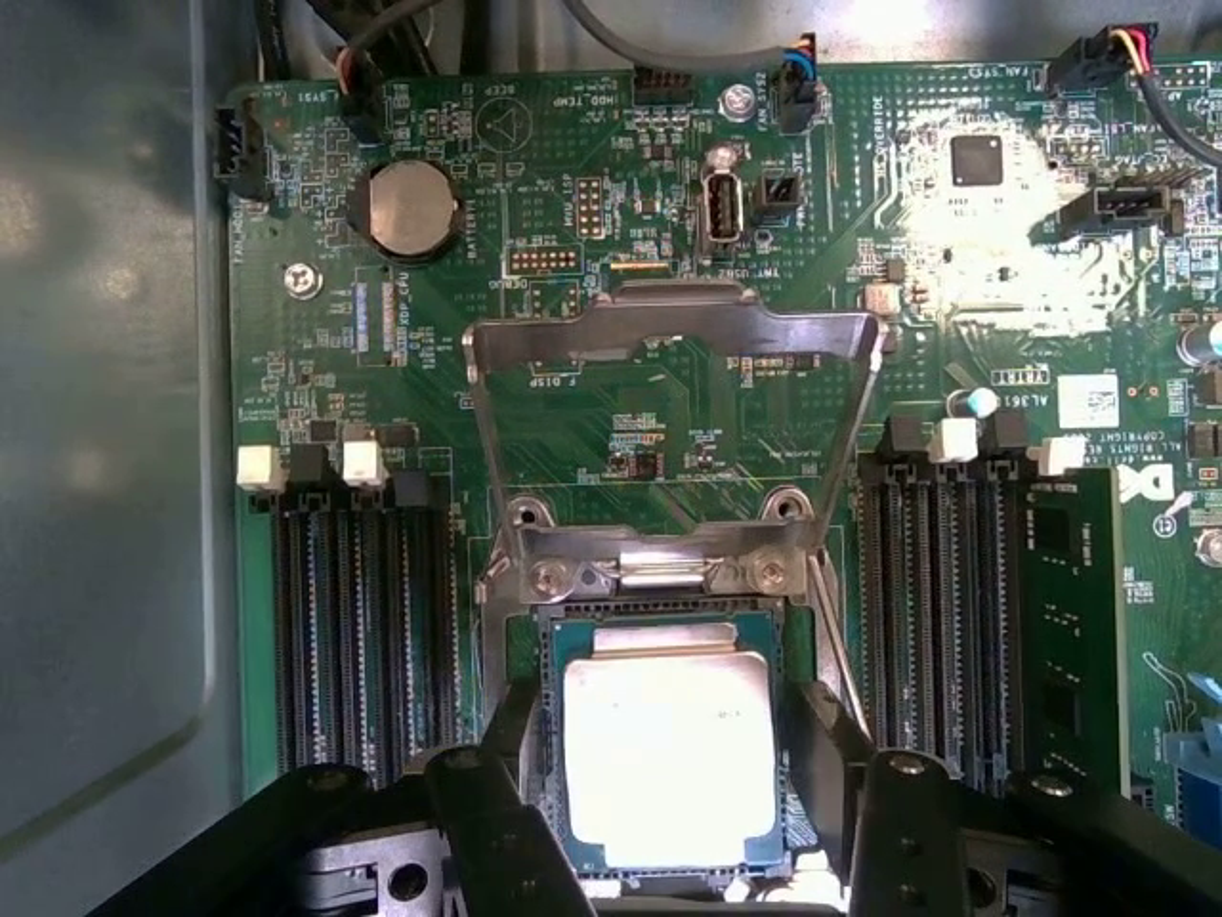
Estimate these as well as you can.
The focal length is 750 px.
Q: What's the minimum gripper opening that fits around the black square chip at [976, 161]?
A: The breadth of the black square chip at [976, 161] is about 0.011 m.
